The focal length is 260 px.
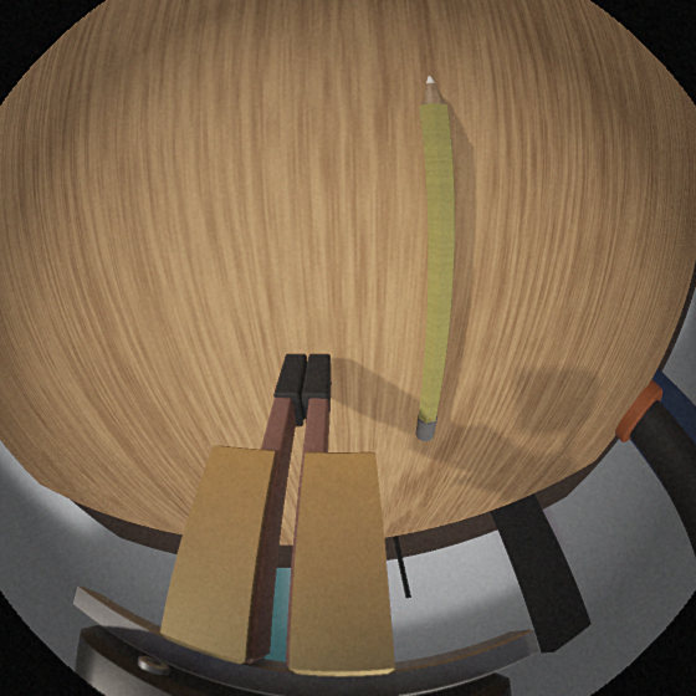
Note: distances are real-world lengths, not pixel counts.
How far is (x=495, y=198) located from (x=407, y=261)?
39 millimetres

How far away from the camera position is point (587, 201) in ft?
0.218

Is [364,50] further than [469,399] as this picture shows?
No

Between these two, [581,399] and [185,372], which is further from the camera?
[581,399]

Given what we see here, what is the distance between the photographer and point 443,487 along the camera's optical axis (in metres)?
0.165

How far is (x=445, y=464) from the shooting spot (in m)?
0.145

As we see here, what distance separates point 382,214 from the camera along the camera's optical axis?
70 millimetres

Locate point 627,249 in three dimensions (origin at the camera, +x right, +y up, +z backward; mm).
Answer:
(152, 54, -78)

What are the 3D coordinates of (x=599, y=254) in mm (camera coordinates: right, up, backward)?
(121, 45, -80)

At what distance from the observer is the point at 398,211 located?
0.070 metres

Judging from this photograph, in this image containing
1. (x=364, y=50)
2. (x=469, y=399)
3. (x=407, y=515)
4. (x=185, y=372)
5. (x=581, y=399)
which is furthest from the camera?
(x=407, y=515)

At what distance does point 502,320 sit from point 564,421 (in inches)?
5.37

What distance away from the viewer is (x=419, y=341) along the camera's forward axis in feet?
0.310

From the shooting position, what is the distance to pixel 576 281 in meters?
0.087

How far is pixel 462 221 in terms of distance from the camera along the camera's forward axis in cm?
7.2

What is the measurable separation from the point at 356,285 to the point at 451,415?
82mm

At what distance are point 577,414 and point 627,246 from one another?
132 mm
